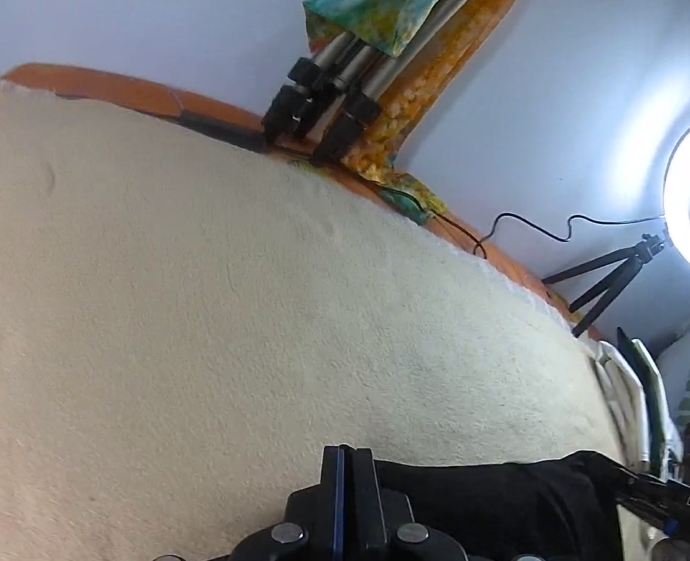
From where the camera is, is the point at column 389, row 353 the more distant one compared to the point at column 249, row 390?
yes

Checking: how far is the point at column 395, row 453 from my camera right now (millimeters)? A rough figure will do. Reply in plain English.
It's roughly 160 mm from the lens.

how much farther is the point at column 548, row 186 compared to the point at column 509, row 400
I need it in millimeters. A rough figure will do. Reply in plain English.
Depth difference is 152 mm.

i need the depth for the point at column 335, row 412
I need it in millimeters. A rough figure will do. Reply in plain English.
I'd say 157 mm.

